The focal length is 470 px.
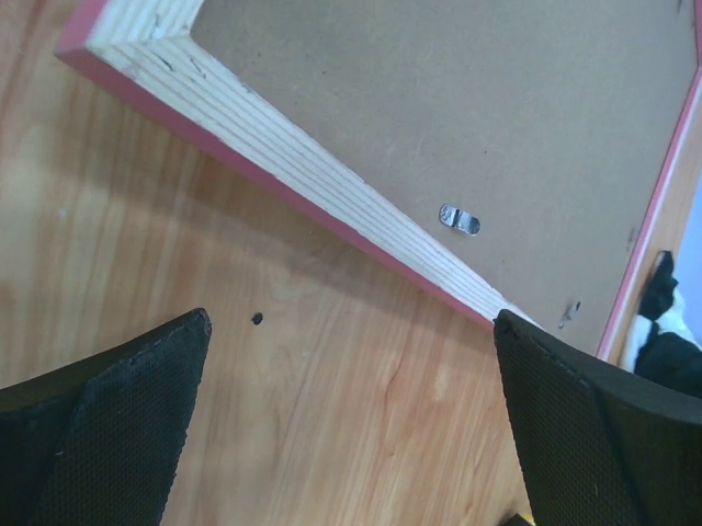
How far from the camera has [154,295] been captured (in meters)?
0.158

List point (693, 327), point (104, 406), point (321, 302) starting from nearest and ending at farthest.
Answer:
point (104, 406), point (321, 302), point (693, 327)

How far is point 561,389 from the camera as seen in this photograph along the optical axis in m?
0.097

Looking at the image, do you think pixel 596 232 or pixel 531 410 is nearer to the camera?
pixel 531 410

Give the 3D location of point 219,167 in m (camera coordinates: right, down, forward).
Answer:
(-0.045, -0.033, 0.164)

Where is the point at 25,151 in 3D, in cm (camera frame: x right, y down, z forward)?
(-8.7, -3.0, 12.8)

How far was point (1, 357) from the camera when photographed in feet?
0.441

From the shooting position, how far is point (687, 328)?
21.74 inches

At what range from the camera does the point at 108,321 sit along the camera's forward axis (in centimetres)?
15.1

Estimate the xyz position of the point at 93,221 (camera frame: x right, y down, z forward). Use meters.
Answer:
(-0.076, -0.012, 0.143)

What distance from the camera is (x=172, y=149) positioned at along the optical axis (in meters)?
0.153

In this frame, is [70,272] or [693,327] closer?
[70,272]

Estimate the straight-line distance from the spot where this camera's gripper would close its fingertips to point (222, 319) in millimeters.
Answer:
55

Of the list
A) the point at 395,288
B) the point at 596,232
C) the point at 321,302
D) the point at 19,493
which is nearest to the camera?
the point at 19,493

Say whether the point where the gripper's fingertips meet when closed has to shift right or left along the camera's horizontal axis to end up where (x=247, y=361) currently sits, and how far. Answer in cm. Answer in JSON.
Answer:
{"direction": "left", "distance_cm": 4.0}

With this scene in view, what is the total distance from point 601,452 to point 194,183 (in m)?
0.138

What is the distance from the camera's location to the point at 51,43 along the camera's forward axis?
0.127 m

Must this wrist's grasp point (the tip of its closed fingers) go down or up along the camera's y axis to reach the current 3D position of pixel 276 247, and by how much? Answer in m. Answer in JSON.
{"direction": "up", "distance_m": 0.025}

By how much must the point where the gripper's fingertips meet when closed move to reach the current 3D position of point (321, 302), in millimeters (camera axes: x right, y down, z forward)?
(-12, -1, 57)

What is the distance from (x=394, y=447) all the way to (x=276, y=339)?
0.111 meters

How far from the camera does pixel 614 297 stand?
432 mm

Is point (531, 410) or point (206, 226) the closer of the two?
point (531, 410)

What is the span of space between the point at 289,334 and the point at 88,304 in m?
0.077

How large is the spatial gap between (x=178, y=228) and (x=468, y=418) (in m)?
0.228

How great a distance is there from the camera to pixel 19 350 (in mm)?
136

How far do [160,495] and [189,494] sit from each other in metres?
0.071
